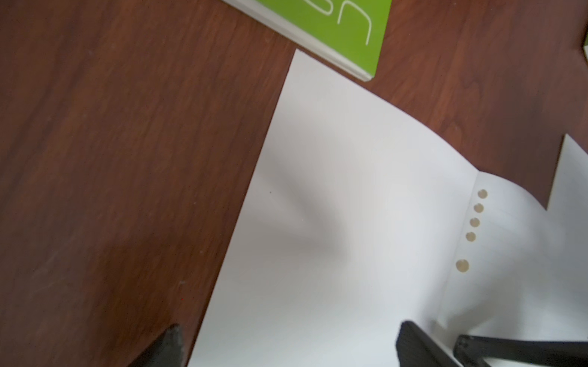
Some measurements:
I want to know how far pixel <121, 304> is from the camera. Use cm. Return JSON. Answer: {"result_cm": 9.5}
what is distance between pixel <225, 277> and pixel <435, 301>
Use cm. Return JSON. Answer: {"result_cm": 14.0}
am i right that pixel <435, 301> is further from camera than pixel <299, 275>
Return JSON. Answer: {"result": true}
Checking: how far is pixel <368, 35> from my camera right now (cm)? Return JSON. Answer: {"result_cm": 12.6}
In this photo, does pixel <289, 255> lie less than 30 centimetres from the point the shot was taken from? Return JSON. Answer: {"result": true}
Give me the range from the camera to pixel <139, 316>. Use cm. Return JSON. Answer: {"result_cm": 9.8}
Pixel <225, 277> — depth (cm)? Return JSON. Answer: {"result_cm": 11.0}
